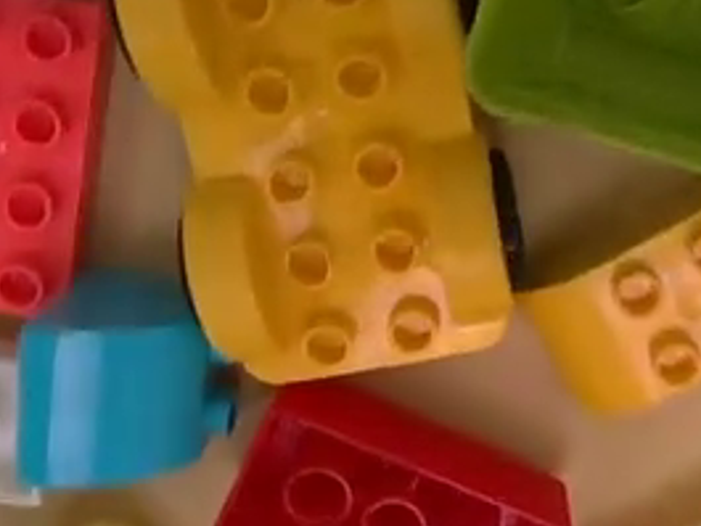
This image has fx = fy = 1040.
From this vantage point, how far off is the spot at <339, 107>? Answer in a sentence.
That's 189mm.
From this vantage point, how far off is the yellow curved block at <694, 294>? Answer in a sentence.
That's 192mm.
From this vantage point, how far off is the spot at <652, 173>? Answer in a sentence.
That's 204mm.
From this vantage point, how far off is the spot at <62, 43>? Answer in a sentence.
That's 205mm.
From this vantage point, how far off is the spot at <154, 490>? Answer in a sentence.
That's 242mm.
